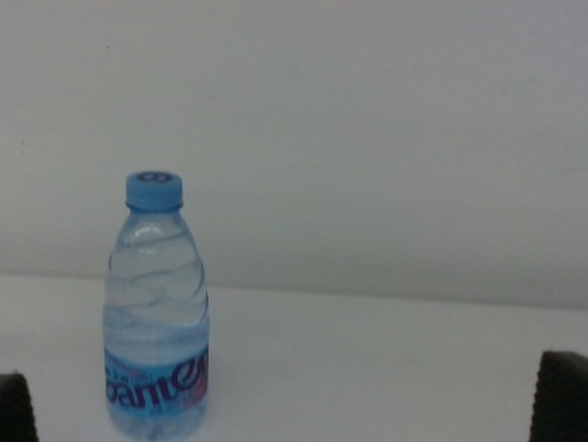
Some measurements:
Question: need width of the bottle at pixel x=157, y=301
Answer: About 6.0 centimeters across.

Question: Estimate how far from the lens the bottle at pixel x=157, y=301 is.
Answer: The bottle at pixel x=157, y=301 sits about 36.4 centimeters away.

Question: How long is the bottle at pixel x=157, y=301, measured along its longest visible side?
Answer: 16.7 centimeters end to end.

